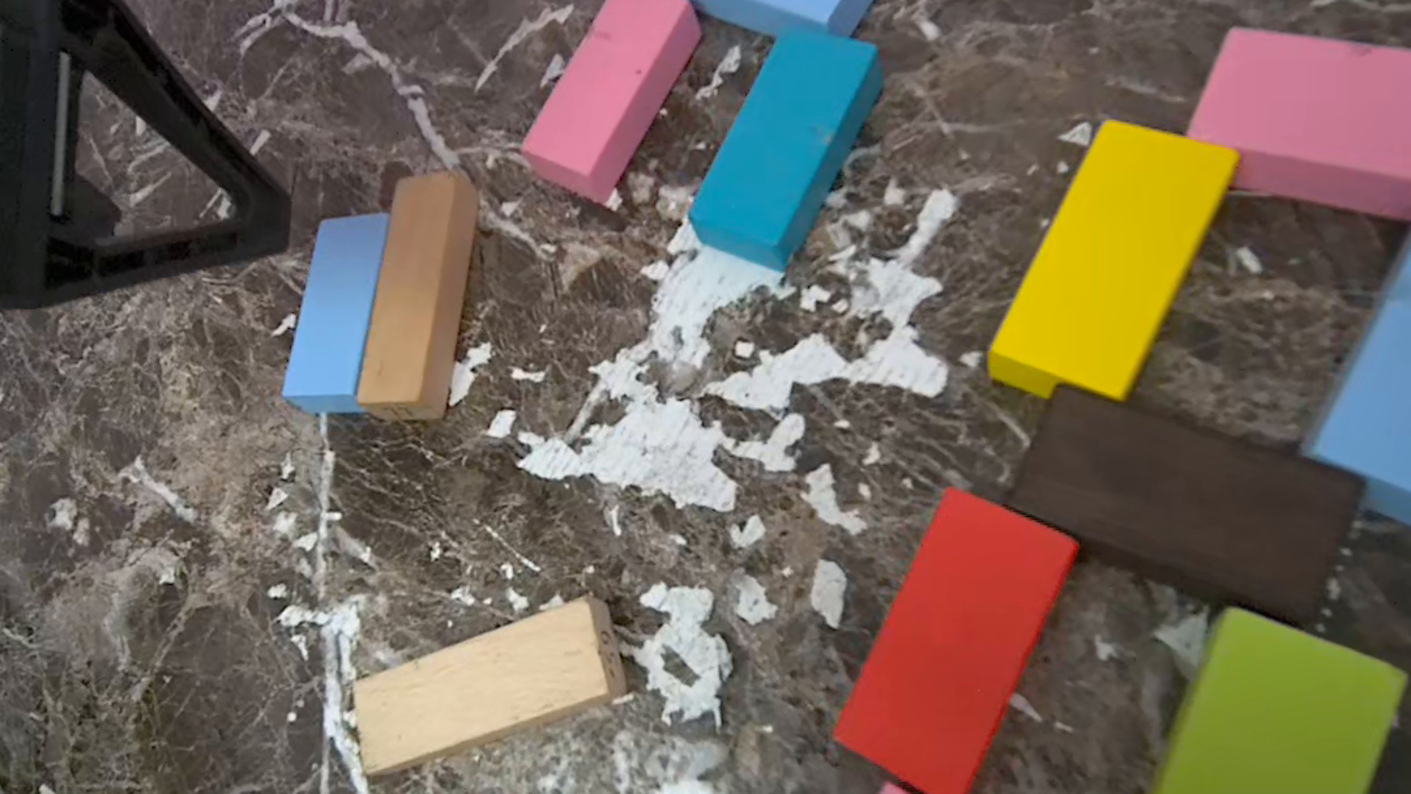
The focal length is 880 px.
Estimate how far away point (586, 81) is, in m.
0.27
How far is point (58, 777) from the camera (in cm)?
30.2
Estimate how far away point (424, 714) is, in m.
0.24
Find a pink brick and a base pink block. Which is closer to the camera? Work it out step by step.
Pink brick: at (1348, 124), depth ≈ 19.0 cm
Base pink block: at (582, 140), depth ≈ 26.7 cm
Comparison: 19.0 < 26.7
Answer: pink brick
